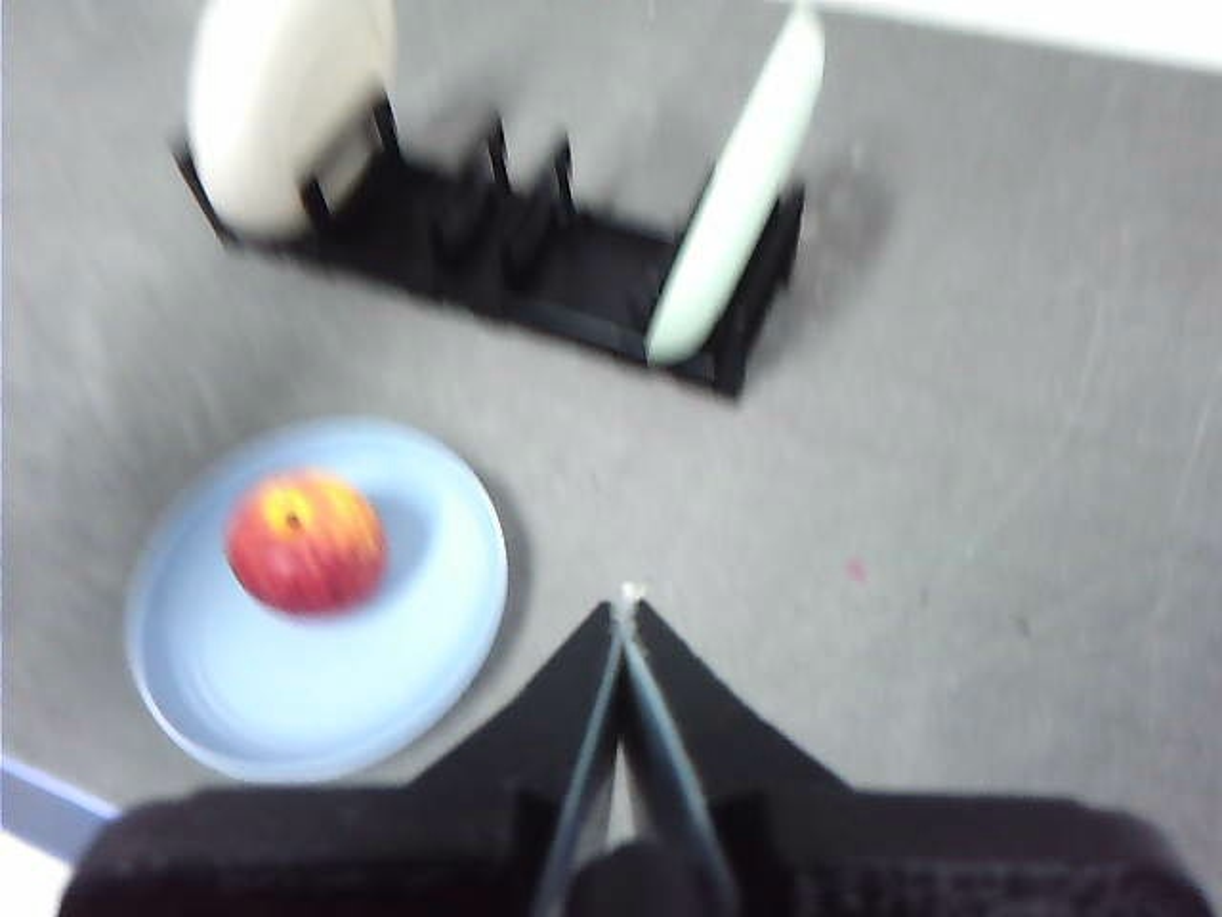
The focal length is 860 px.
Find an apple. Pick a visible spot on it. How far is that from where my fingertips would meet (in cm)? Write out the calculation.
Where the fingertips would meet: at (625, 621), depth ≈ 13.4 cm
Apple: at (302, 539), depth ≈ 41.6 cm
Ahead = object depth − fingertip depth = 41.6 − 13.4 = 28.2 cm
Right of the fingertips ≈ -15.6 cm
Down from the fingertips ≈ 1.5 cm
Straight-line distance = √(ahead² + right² + down²) = √(28.2² + (-15.6)² + 1.5²) = 32.3 cm
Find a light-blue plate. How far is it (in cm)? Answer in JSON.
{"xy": [277, 698], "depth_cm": 45.4}
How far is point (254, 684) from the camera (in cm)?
46.0
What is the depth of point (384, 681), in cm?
45.7
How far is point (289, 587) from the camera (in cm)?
41.7
